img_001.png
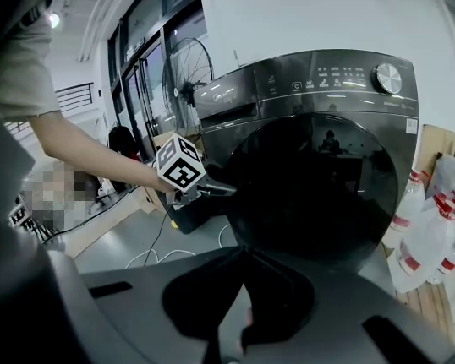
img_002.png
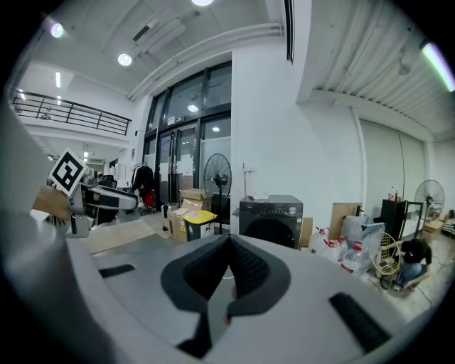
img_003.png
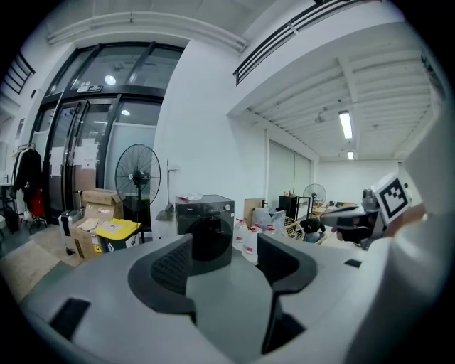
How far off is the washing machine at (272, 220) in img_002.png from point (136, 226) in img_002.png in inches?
~109.0 inches.
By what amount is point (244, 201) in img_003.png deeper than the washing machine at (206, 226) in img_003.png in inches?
~49.2 inches.
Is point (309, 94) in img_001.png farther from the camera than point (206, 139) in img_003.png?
No.
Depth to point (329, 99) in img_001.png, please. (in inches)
~7.0 inches.
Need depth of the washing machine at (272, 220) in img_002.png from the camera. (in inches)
~36.0 inches.
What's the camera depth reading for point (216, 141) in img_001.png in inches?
~14.8 inches.
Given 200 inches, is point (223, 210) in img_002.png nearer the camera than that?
Yes.
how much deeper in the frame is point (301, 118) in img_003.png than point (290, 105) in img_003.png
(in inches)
~13.2 inches.
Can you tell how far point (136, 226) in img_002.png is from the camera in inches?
~74.1 inches.
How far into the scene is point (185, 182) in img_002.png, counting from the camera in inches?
~104.1 inches.
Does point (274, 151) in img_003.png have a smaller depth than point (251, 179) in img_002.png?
No.
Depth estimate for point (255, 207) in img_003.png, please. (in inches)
~91.4 inches.
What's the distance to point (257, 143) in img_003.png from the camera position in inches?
~94.1 inches.
